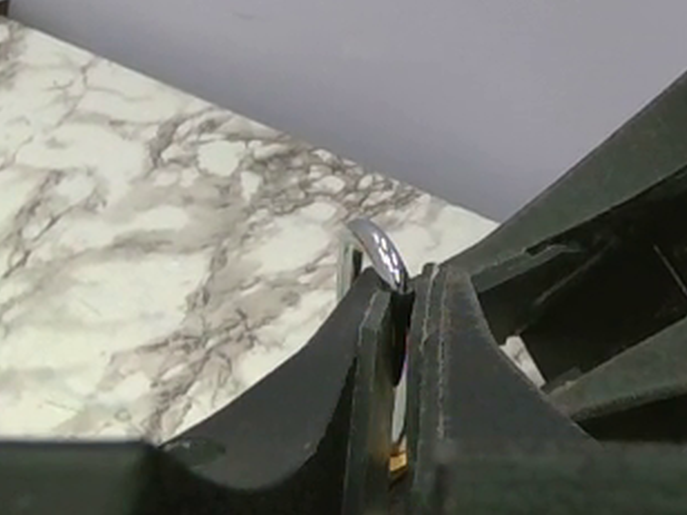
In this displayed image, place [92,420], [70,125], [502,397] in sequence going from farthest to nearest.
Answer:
[70,125] → [92,420] → [502,397]

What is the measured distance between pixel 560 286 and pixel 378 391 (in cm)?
13.4

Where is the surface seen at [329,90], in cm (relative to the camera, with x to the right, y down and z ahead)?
(-1.3, -15.7, 81.8)

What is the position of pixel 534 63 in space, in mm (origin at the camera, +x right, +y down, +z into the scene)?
(162, -165, 721)

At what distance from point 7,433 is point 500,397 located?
0.478 meters

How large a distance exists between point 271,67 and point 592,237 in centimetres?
66.8

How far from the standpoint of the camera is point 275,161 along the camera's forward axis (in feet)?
2.531

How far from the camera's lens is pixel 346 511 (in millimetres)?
63

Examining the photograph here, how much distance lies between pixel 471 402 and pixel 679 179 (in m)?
0.133

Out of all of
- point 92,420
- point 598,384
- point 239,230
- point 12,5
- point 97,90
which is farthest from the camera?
point 12,5

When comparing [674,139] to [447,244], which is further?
[447,244]

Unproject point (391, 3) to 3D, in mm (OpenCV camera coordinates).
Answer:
(42, -221, 746)

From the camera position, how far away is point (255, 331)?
610 millimetres

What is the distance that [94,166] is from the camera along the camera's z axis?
71.7cm

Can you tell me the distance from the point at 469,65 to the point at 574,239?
576 millimetres

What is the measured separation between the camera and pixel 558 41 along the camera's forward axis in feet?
2.303

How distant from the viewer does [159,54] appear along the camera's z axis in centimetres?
87.7

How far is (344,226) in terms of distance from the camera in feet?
2.356

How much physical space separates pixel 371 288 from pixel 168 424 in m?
0.434

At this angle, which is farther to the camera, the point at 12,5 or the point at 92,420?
the point at 12,5

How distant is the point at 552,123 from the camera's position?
74.3 cm

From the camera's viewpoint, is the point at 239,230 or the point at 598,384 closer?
the point at 598,384

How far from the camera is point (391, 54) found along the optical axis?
30.42 inches
